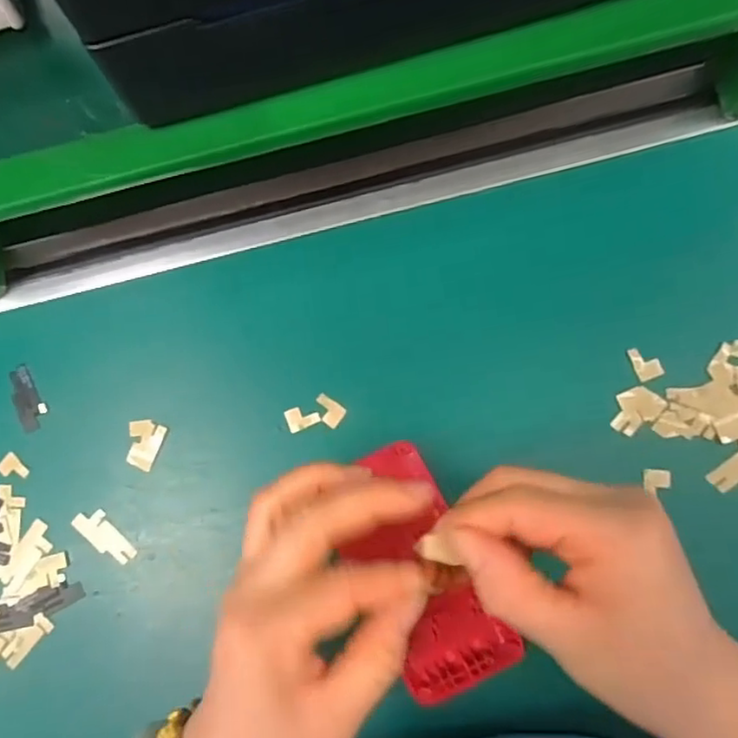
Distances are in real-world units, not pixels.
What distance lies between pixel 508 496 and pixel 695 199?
270 mm

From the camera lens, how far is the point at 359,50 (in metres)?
0.313

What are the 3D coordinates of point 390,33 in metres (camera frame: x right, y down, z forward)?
(0.008, -0.164, 0.313)

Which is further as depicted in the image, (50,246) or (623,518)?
(50,246)

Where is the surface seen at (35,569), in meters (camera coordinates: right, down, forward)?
(-0.193, 0.115, 0.336)

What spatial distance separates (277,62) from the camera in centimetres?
30.1

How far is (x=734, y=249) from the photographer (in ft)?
1.314

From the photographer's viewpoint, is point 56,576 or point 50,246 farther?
point 50,246

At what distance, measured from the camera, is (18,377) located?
348mm

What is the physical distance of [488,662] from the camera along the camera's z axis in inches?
12.63

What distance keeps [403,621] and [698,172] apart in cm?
32.8

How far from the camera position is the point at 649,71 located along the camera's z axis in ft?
1.247

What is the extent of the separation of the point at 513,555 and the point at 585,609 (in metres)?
0.027

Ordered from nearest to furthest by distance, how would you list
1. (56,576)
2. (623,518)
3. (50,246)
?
1. (623,518)
2. (56,576)
3. (50,246)

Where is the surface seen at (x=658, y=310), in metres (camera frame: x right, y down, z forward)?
(0.182, -0.038, 0.438)

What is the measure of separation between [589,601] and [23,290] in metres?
0.341

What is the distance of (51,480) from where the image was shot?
35.2 centimetres

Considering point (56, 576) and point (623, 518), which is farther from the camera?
point (56, 576)

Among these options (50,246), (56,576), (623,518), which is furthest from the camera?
(50,246)

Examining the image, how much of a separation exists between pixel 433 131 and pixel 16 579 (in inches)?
14.60

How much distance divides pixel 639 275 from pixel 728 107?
0.109 meters

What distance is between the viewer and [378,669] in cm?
22.3

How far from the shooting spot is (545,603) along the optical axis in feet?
0.732
